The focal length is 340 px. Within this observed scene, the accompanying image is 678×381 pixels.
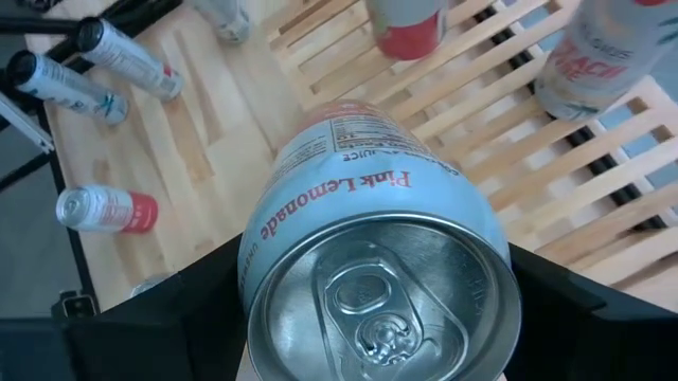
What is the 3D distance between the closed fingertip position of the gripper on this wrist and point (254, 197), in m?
0.43

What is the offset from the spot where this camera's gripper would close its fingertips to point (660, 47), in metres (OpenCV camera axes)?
(0.152, -0.090, 0.063)

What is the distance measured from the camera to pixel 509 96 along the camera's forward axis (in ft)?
0.97

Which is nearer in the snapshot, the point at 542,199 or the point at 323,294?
the point at 323,294

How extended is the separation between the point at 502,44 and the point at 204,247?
46.6cm

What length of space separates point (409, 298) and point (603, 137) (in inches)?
11.18

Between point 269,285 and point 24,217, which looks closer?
point 269,285

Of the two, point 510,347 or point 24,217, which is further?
point 24,217

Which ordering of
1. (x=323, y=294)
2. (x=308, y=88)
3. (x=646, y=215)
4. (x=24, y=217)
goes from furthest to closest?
(x=24, y=217)
(x=308, y=88)
(x=646, y=215)
(x=323, y=294)

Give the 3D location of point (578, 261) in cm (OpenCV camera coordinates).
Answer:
(18.1, 5.5, 25.5)

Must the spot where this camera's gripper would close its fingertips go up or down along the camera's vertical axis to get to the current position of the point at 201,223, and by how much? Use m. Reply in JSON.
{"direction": "down", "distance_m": 0.036}

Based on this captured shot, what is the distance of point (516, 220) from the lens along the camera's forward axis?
0.884ft

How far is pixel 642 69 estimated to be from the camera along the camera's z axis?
192 mm

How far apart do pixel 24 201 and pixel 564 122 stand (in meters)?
2.33

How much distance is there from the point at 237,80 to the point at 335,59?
0.28 m

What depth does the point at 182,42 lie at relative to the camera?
60.8 centimetres

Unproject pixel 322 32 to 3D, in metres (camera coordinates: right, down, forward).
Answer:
(-0.015, -0.158, 0.346)

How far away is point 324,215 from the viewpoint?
0.205 feet

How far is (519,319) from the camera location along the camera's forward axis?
7.3 centimetres

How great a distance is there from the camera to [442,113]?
0.30 meters

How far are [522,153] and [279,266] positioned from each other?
271 mm

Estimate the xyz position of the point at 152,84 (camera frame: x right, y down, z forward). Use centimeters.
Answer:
(-29.2, -16.5, 53.8)

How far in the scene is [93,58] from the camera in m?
0.46

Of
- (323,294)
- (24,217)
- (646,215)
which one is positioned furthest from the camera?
(24,217)

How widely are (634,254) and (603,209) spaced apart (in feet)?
0.12

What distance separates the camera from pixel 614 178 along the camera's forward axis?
10.15 inches

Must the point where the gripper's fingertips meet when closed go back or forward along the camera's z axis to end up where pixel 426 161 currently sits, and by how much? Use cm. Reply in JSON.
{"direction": "back", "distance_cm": 3.6}
